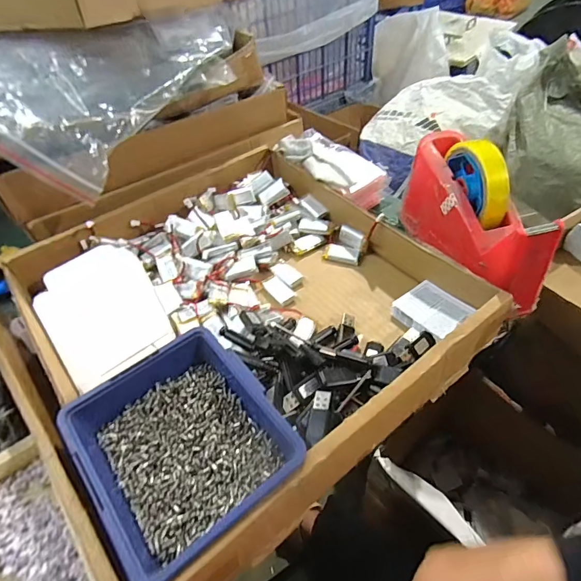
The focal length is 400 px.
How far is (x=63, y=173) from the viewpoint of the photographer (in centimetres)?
41.6

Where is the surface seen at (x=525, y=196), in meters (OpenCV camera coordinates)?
(0.646, -0.257, 1.078)

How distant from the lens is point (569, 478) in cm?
68.5

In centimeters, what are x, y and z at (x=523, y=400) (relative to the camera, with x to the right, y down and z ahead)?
(46.2, 21.9, 77.0)

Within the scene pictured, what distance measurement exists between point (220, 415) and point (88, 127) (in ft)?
1.05

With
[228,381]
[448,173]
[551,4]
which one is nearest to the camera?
[228,381]

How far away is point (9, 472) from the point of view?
316 mm

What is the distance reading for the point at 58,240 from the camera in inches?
17.53

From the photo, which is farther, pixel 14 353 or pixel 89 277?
pixel 89 277

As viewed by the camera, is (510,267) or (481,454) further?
(481,454)

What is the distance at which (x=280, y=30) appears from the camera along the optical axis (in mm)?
1288

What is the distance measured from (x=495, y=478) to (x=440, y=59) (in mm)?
1374

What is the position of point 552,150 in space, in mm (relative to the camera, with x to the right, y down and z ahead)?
(679, -360, 1016)

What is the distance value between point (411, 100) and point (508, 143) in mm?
306

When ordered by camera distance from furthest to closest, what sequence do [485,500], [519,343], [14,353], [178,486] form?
[485,500] > [519,343] > [14,353] > [178,486]

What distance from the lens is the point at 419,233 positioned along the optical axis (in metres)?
0.47

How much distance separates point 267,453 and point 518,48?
1792 mm

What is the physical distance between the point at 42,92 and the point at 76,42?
7.2 cm

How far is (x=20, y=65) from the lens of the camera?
1.429ft

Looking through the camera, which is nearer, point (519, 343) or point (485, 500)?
point (519, 343)

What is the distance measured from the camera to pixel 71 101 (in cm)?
42.8

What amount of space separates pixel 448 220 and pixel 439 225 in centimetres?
1.7

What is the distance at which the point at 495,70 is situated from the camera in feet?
4.27
